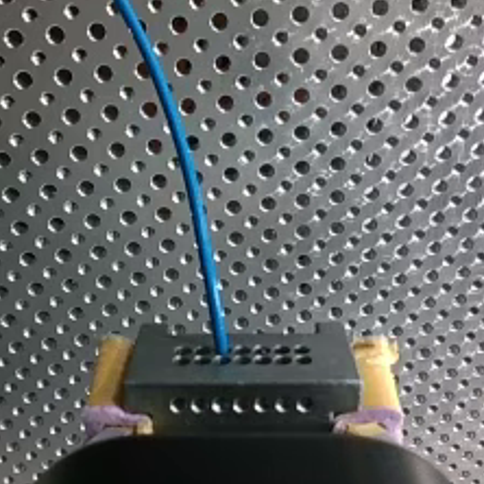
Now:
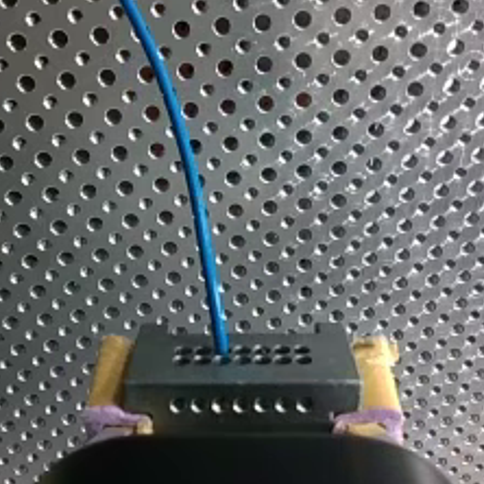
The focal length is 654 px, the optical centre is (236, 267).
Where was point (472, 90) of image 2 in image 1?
[470, 85]
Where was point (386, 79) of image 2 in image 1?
[385, 75]
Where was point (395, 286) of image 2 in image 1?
[394, 282]
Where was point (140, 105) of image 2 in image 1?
[138, 101]
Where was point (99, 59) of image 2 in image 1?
[96, 55]
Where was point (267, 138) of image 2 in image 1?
[264, 134]
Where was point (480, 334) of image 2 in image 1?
[479, 330]
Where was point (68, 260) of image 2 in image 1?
[66, 258]
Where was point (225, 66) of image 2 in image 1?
[223, 62]
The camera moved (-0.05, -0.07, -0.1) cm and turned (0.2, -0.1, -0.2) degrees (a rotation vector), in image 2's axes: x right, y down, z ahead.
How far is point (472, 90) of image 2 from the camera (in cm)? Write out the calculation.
Same point in image 1: (470, 85)
Lens distortion: small
Without the rotation = (470, 85) rotated by (-0.2, 0.1, 0.2) degrees = (472, 88)
Disparity in y = 88 - 90 = -2 px, too small to triangulate
Depth ~ 35.7 cm
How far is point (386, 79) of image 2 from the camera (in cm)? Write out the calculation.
Same point in image 1: (385, 75)
Lens distortion: small
Without the rotation = (385, 75) rotated by (-0.2, 0.1, 0.2) degrees = (387, 78)
Disparity in x = 387 - 386 = 1 px, too small to triangulate
Depth ~ 35.1 cm
